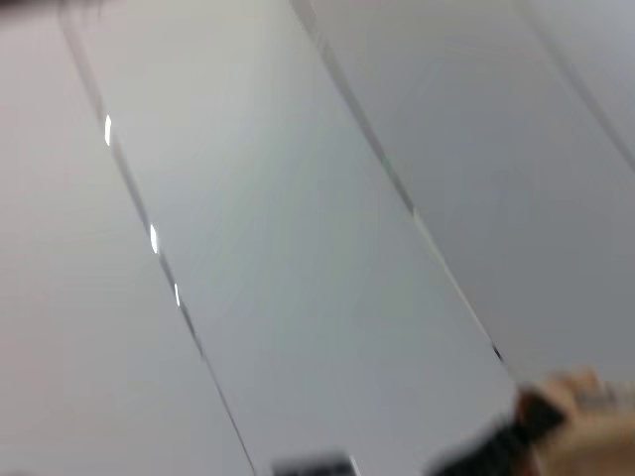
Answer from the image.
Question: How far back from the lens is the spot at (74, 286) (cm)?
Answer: approx. 86.1 cm

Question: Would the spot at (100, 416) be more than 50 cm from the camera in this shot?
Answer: yep

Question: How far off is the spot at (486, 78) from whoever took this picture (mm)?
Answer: approx. 795 mm

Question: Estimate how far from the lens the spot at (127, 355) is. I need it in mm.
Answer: approx. 836 mm

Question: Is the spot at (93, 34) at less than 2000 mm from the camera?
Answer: yep

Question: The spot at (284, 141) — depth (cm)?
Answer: approx. 100.6 cm

